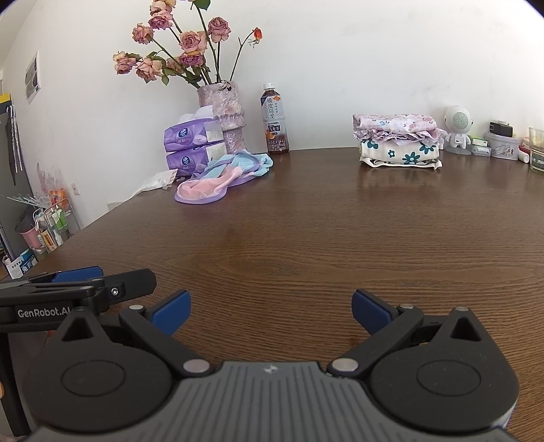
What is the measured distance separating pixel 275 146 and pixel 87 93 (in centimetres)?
108.1

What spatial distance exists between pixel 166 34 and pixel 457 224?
3.326 ft

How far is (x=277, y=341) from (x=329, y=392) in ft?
0.372

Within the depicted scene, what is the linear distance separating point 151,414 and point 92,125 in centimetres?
142.2

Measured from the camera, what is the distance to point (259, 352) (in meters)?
0.147

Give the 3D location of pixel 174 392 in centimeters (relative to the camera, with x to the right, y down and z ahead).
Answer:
(-2.1, 3.5, 4.4)

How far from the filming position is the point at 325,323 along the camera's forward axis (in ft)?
0.526

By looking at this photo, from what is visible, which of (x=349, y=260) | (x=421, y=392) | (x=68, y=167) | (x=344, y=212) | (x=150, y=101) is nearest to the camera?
(x=421, y=392)

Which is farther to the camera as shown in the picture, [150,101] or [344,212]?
[150,101]

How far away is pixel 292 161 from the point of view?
1.924 ft

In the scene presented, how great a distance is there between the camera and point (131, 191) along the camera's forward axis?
3.560 feet

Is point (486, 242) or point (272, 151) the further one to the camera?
point (272, 151)

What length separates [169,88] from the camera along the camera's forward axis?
773 mm

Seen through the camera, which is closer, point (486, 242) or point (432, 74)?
point (486, 242)

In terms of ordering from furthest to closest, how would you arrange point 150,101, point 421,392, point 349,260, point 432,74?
point 150,101 > point 432,74 > point 349,260 > point 421,392

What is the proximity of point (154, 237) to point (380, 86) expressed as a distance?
2.160ft

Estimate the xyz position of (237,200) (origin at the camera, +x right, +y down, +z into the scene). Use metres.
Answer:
(-0.056, -0.048, 0.404)

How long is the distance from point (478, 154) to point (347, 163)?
393 mm

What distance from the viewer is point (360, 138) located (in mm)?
451

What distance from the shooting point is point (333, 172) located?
0.461 m

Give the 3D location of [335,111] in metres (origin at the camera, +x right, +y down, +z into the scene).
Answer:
(0.177, -0.336, 0.649)

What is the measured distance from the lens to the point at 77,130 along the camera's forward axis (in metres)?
1.035

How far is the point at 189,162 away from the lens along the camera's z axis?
0.599 meters
